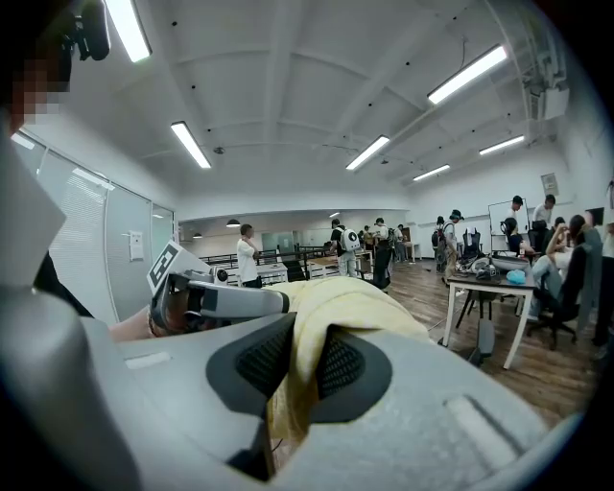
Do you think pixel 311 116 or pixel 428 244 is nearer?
pixel 311 116

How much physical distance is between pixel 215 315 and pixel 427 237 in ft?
21.392

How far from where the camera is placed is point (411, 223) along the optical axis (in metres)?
5.067

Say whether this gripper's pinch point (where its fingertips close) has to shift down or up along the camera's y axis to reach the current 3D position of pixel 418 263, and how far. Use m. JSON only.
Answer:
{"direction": "down", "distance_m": 0.718}

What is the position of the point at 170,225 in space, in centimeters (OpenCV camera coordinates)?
(-324.8, -38.7, 277.4)

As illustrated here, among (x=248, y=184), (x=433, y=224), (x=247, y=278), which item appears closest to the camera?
(x=247, y=278)

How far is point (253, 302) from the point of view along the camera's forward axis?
116mm

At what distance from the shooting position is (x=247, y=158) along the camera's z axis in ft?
11.227

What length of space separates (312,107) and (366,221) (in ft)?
12.938

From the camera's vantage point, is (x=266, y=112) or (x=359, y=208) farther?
(x=359, y=208)

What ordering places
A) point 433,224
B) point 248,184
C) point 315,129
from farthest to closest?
point 433,224, point 248,184, point 315,129

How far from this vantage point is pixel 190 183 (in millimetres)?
3153

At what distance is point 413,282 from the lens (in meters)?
2.909

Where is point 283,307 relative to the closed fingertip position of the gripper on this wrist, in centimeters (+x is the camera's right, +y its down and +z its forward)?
(-1.1, 0.3, 1.1)

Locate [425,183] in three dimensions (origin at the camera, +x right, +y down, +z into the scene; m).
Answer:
(4.409, -2.118, 4.168)

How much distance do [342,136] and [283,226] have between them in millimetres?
4071

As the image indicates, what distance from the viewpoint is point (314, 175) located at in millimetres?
4030

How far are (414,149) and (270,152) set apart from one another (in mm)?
3937

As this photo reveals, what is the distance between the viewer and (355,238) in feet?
8.672

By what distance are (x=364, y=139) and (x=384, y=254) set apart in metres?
2.879

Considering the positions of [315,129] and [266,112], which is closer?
[266,112]

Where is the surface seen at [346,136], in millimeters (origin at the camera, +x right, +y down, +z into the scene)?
(1010, -2497, 2932)

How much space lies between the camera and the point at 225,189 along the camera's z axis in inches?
135.06

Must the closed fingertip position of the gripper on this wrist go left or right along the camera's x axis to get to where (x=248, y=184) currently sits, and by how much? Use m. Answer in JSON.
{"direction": "left", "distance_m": 1.462}

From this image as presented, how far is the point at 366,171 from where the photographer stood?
4.332m

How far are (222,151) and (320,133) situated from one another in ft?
7.288

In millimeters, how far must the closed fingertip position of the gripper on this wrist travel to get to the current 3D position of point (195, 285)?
102
